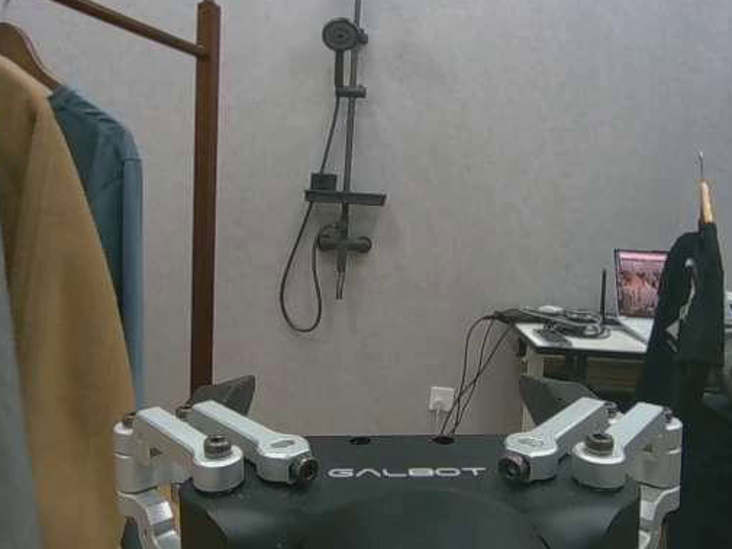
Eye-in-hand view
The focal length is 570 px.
Prompt: So how far away from us is the surface at (x=570, y=202) in this picture? Measure in feet. Answer in a sentence.
Response: In camera coordinates, the surface at (x=570, y=202) has a depth of 6.7 feet.

Prompt: What's the camera's distance to the surface at (x=254, y=89)? Measure in feet. Answer in a sentence.
Response: The surface at (x=254, y=89) sits 6.6 feet from the camera.

Prompt: whats closer to the camera the surface at (x=174, y=148) or the surface at (x=673, y=307)
Answer in a sentence.
Response: In the depth comparison of the surface at (x=174, y=148) and the surface at (x=673, y=307), the closer one is the surface at (x=673, y=307).

Prompt: Find out if the surface at (x=202, y=267) is farther than 6 feet from the camera
Response: no

